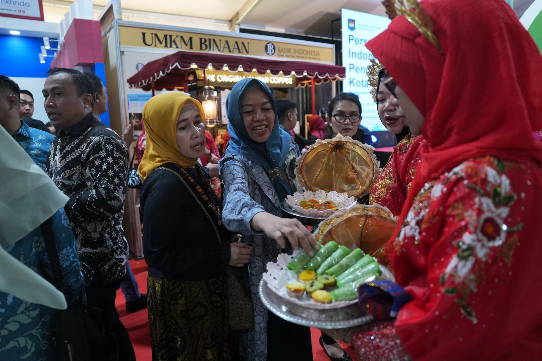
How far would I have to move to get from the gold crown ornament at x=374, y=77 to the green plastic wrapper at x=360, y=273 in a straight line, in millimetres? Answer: Roughly 950 millimetres in a straight line.
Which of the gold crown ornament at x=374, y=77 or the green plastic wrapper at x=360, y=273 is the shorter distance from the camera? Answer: The green plastic wrapper, by the look of it.
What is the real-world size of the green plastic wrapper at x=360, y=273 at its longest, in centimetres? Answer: Somewhere around 11.7 centimetres.
